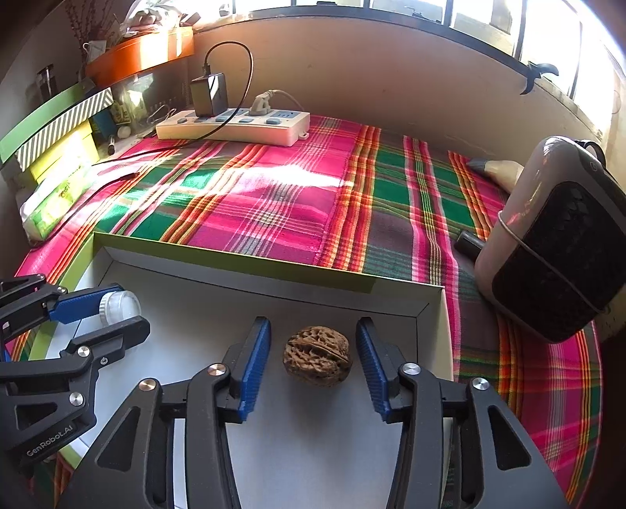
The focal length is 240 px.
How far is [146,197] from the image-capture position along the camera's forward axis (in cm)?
20.5

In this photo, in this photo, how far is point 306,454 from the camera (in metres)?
0.089

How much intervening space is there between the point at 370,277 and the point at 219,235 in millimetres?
118

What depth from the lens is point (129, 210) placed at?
193mm

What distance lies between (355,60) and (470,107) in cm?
21.4

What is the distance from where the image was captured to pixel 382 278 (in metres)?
0.112

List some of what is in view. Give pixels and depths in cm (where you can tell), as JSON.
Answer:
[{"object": "white power strip", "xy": [235, 125], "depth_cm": 26.3}, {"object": "brown walnut", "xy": [317, 356], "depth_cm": 10.0}, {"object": "white ribbed cap", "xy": [119, 307], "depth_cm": 10.5}, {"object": "pink-and-black heater", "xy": [556, 239]}]

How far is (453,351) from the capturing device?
4.89 inches

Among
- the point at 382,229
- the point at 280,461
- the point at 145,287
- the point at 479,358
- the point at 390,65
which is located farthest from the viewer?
the point at 390,65

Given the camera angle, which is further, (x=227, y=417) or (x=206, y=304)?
(x=206, y=304)

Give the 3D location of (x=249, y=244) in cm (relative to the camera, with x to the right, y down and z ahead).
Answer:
(-4.4, -1.3, 16.9)

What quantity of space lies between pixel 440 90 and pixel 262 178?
343mm

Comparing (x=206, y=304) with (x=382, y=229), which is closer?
(x=206, y=304)

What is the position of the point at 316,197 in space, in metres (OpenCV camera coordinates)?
(0.005, -0.057, 0.205)

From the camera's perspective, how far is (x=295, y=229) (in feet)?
0.591

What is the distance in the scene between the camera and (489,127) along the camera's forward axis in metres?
0.285

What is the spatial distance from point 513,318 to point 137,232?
12.26 inches

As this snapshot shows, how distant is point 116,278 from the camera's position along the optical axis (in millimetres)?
142
